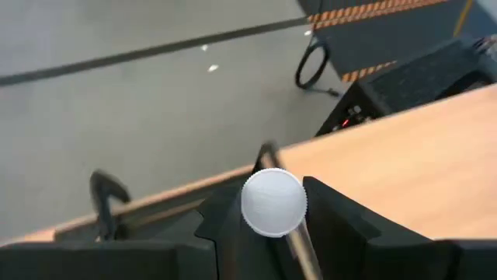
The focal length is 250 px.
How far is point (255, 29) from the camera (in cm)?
163.4
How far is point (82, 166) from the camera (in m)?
1.232
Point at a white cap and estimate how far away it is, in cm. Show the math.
Location: (273, 191)
Endpoints: (273, 168), (273, 236)
Apparent span = 236 − 168 = 68 px
Actual span ≈ 2.5 cm
Distance = focal length × actual span ÷ apparent span = 250 × 2.5 ÷ 68 = 9.2 cm
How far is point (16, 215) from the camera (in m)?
1.128
